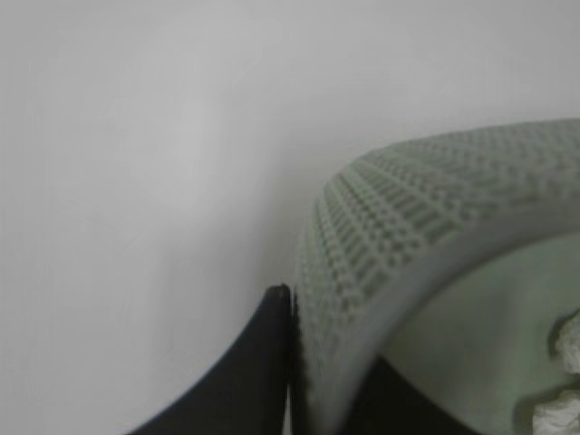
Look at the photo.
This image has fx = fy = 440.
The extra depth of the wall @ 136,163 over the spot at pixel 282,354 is 14 cm.
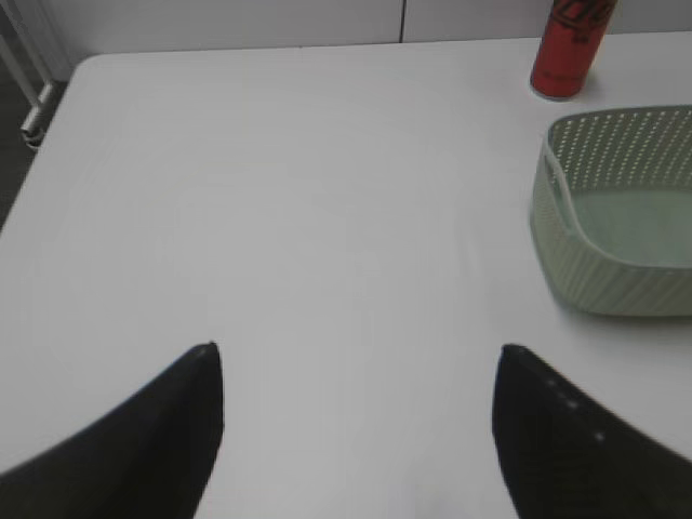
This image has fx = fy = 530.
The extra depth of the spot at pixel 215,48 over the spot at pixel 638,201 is 16 cm.
